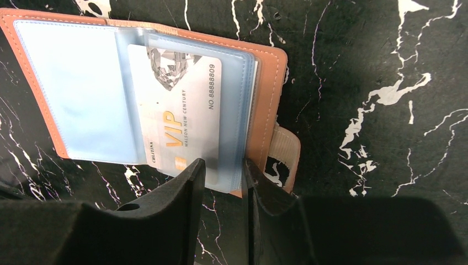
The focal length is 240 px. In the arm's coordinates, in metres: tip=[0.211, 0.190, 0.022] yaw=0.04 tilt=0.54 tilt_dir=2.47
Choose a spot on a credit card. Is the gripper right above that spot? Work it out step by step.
Credit card: at (176, 77)
Going straight down, the gripper lands at: (224, 160)
Error right in the picture ≈ -0.024 m
Error up in the picture ≈ 0.052 m
Picture right, in the arm's axes = (cos(yaw), sin(yaw)) = (cos(0.04), sin(0.04)) = (0.999, 0.040)
Picture up, in the arm's axes = (-sin(yaw), cos(yaw)) = (-0.040, 0.999)
Move = error right × picture right + error up × picture up = -0.024 × (0.999, 0.040) + 0.052 × (-0.040, 0.999) = (-0.026, 0.051) m
Target = tip + move = (0.211, 0.190) + (-0.026, 0.051) = (0.185, 0.241) m
Length of the move = √((-0.026)² + 0.051²) = 0.057 m
Lined up (within 0.02 m)? 0.057 ≥ 0.02, so no
